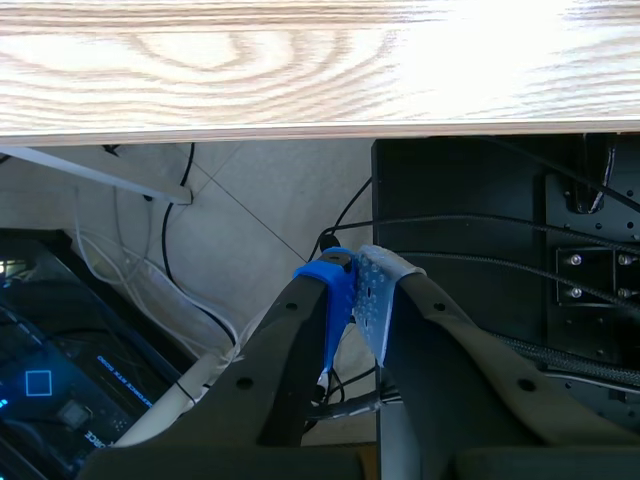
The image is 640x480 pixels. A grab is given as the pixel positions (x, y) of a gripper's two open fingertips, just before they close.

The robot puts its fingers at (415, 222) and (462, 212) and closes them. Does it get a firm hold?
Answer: No

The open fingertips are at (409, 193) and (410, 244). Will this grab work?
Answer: Yes

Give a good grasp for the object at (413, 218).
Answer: [[405, 229], [406, 207]]

